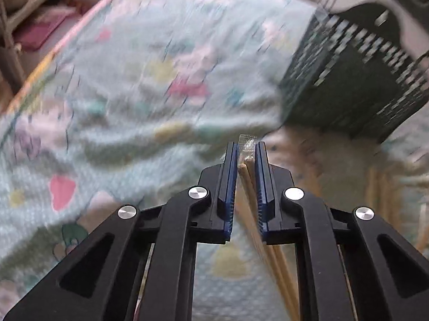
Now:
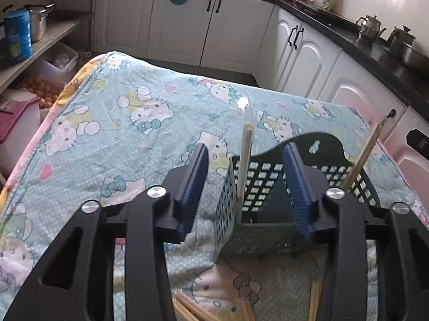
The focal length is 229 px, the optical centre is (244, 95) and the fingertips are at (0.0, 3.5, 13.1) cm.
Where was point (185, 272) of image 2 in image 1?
[254, 128]
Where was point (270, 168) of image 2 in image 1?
[345, 29]
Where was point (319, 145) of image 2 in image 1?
[387, 17]
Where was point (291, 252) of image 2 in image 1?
[350, 131]
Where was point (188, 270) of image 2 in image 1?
[258, 126]
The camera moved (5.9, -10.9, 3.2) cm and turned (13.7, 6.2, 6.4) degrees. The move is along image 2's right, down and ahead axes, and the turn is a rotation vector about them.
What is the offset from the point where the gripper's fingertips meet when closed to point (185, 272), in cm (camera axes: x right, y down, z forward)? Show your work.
Same point in image 1: (254, 128)
Lens distortion: too large to triangulate
Depth ≈ 19.2 cm
Right of the camera ≈ -6.7 cm
Down from the camera ≈ 19.9 cm
From the fingertips = (right, down, depth) − fingertips = (-6.7, 19.9, 19.2) − (0.0, 3.5, 13.1) = (-6.7, 16.4, 6.1) cm
Between the fingers? no
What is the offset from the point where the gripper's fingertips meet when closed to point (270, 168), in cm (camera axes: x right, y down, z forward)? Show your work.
Same point in image 1: (345, 29)
Lens distortion: too large to triangulate
Depth ≈ 24.1 cm
Right of the camera ≈ 2.8 cm
Down from the camera ≈ 8.0 cm
From the fingertips = (right, down, depth) − fingertips = (2.8, 8.0, 24.1) − (0.0, 3.5, 13.1) = (2.8, 4.5, 11.0) cm
Between the fingers? no
